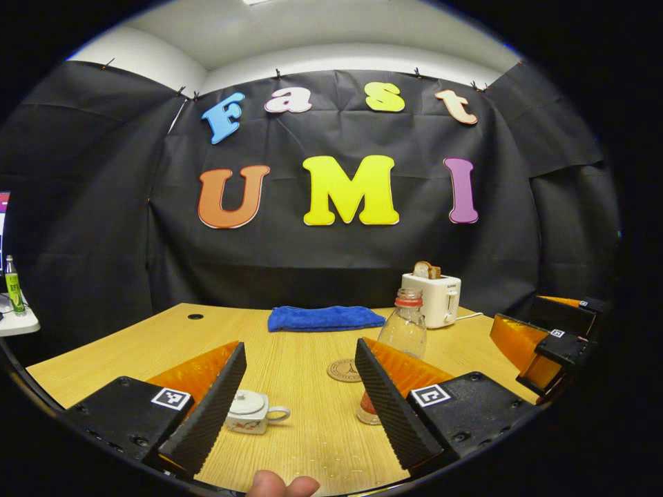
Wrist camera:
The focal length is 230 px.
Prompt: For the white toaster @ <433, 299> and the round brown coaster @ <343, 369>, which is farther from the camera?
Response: white toaster

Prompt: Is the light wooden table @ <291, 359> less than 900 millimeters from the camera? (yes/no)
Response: Yes.

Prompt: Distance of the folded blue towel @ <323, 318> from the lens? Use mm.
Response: 613

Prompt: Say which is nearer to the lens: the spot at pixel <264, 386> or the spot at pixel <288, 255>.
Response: spot at pixel <264, 386>

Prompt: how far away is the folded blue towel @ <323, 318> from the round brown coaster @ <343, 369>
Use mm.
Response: 257

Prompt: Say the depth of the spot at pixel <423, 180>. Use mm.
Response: 764

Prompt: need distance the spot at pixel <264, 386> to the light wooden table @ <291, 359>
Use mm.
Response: 112

